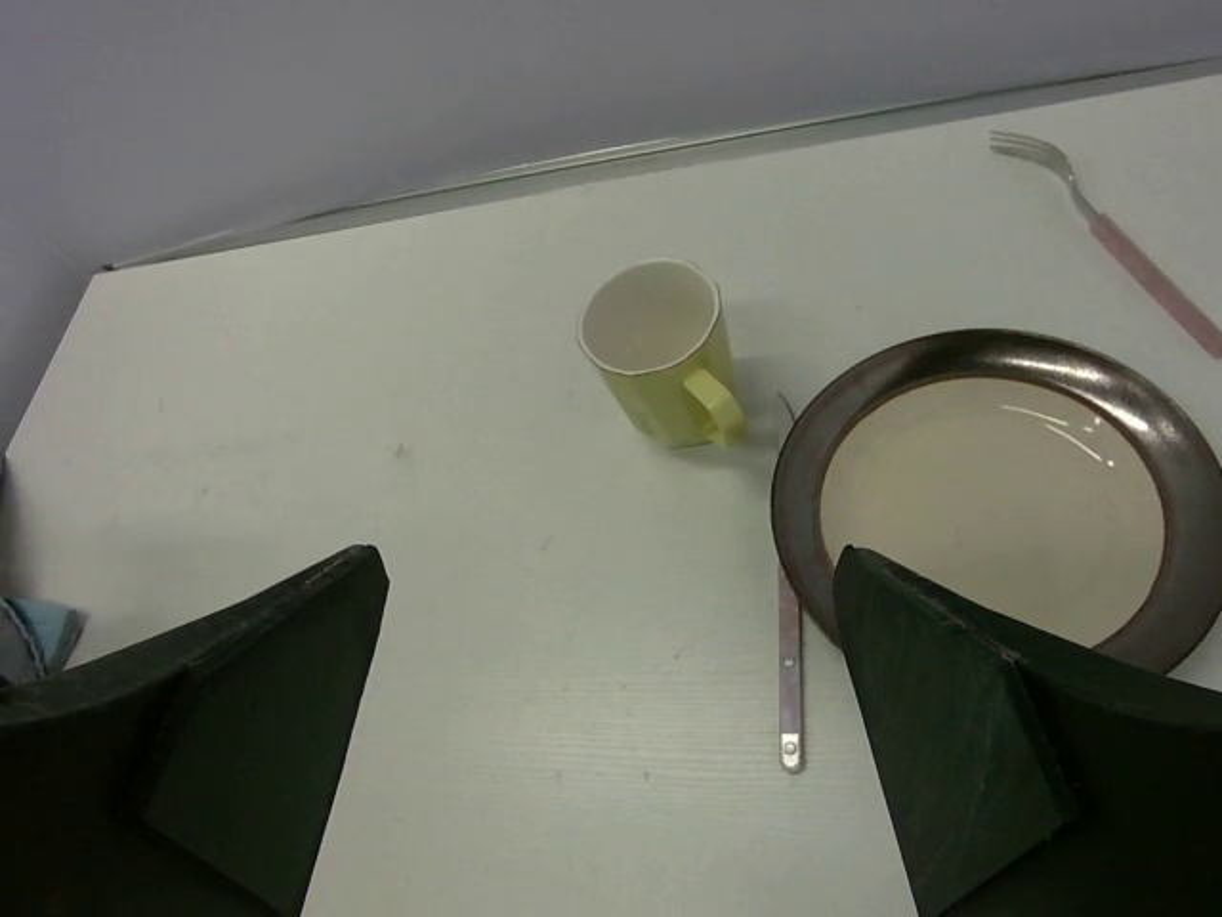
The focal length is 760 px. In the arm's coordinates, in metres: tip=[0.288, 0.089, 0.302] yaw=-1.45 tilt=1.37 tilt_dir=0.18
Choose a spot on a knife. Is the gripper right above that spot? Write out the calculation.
Knife: pixel (791, 610)
Going straight down, the gripper lands at: (785, 754)
Error right in the image ≈ 0.011 m
Error up in the image ≈ 0.077 m
Image right, in the arm's axes = (cos(yaw), sin(yaw)) = (cos(-1.45), sin(-1.45)) = (0.121, -0.993)
Image up, in the arm's axes = (-sin(yaw), cos(yaw)) = (0.993, 0.121)
Move = error right × image right + error up × image up = 0.011 × (0.121, -0.993) + 0.077 × (0.993, 0.121) = (0.078, -0.002) m
Target = tip + move = (0.288, 0.089) + (0.078, -0.002) = (0.366, 0.087) m
Distance to move = √(0.078² + (-0.002)²) = 0.078 m
Lined up (within 0.02 m)? 0.078 ≥ 0.02, so no
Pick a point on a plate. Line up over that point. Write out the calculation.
Plate: pixel (1007, 463)
Going straight down, the gripper lands at: (785, 754)
Error right in the image ≈ 0.143 m
Error up in the image ≈ 0.151 m
Image right, in the arm's axes = (cos(yaw), sin(yaw)) = (cos(-1.45), sin(-1.45)) = (0.121, -0.993)
Image up, in the arm's axes = (-sin(yaw), cos(yaw)) = (0.993, 0.121)
Move = error right × image right + error up × image up = 0.143 × (0.121, -0.993) + 0.151 × (0.993, 0.121) = (0.167, -0.124) m
Target = tip + move = (0.288, 0.089) + (0.167, -0.124) = (0.455, -0.035) m
Distance to move = √(0.167² + (-0.124)²) = 0.208 m
Lined up before the move (within 0.02 m)? 0.208 ≥ 0.02, so no
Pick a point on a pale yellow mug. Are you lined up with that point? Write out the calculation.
Pale yellow mug: pixel (652, 329)
Going straight down, the gripper lands at: (785, 754)
Error right in the image ≈ -0.040 m
Error up in the image ≈ 0.219 m
Image right, in the arm's axes = (cos(yaw), sin(yaw)) = (cos(-1.45), sin(-1.45)) = (0.121, -0.993)
Image up, in the arm's axes = (-sin(yaw), cos(yaw)) = (0.993, 0.121)
Move = error right × image right + error up × image up = -0.040 × (0.121, -0.993) + 0.219 × (0.993, 0.121) = (0.213, 0.066) m
Target = tip + move = (0.288, 0.089) + (0.213, 0.066) = (0.501, 0.155) m
Distance to move = √(0.213² + 0.066²) = 0.223 m
Lined up (within 0.02 m)? 0.223 ≥ 0.02, so no
